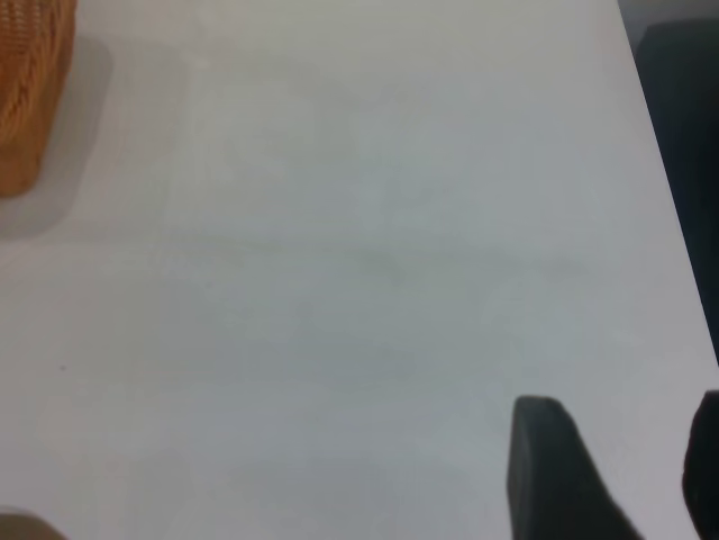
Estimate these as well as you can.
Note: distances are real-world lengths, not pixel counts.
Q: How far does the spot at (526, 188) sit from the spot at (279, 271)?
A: 8.5 inches.
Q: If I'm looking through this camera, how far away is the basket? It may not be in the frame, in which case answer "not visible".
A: 17.3 inches.
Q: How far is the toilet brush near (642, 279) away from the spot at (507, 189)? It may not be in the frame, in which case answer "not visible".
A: not visible
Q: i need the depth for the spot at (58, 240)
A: 19.1 inches.
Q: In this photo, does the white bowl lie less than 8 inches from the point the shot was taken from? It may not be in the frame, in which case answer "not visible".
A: not visible
